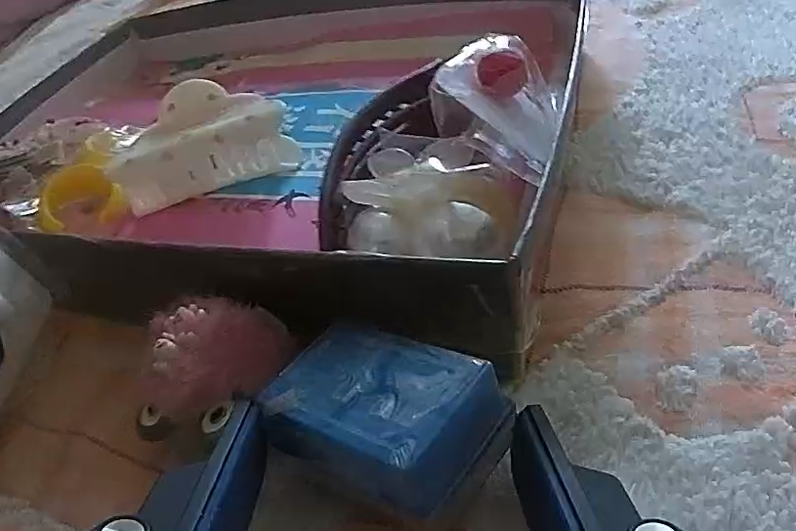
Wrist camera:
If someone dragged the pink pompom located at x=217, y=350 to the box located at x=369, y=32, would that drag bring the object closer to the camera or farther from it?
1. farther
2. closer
1.
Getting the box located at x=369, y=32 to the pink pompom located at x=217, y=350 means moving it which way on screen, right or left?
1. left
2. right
1.
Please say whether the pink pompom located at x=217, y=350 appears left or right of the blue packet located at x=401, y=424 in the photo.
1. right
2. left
2.
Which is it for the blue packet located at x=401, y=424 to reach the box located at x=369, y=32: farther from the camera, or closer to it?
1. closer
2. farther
2.
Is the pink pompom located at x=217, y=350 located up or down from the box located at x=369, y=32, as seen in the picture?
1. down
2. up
1.
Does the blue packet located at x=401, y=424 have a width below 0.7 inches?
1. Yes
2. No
2.
